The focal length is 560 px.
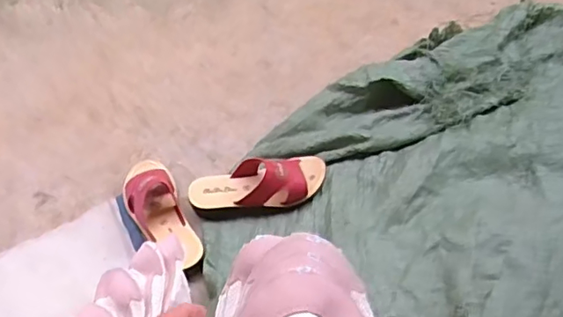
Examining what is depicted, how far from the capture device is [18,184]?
974mm

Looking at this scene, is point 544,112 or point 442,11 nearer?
point 544,112

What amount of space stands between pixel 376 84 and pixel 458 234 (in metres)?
0.300

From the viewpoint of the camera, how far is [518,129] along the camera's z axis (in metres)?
0.977

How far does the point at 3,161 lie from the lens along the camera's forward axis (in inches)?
39.75

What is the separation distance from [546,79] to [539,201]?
0.268 meters

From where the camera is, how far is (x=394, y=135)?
97.7 cm

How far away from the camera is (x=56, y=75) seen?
45.11 inches

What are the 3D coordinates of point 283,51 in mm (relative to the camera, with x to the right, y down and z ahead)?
(4, -218, 1147)

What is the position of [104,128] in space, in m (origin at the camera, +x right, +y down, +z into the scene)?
(-0.330, -0.056, 1.047)

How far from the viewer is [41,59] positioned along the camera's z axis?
3.873 feet

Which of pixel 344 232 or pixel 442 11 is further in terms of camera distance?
pixel 442 11

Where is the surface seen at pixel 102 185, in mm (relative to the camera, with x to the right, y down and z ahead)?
(-311, 47, 978)

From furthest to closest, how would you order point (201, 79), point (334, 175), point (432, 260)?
point (201, 79) → point (334, 175) → point (432, 260)

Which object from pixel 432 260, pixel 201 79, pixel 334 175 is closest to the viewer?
pixel 432 260

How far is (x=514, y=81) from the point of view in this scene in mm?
1053

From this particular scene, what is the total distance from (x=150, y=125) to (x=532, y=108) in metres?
0.702

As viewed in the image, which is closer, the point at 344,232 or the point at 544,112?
the point at 344,232

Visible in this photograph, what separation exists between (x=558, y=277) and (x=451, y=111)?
32.9 centimetres

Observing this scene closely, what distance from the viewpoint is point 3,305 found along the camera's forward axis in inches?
33.01

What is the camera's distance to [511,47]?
1.083m

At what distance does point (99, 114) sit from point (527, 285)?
31.26 inches

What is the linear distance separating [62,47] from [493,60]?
2.891ft
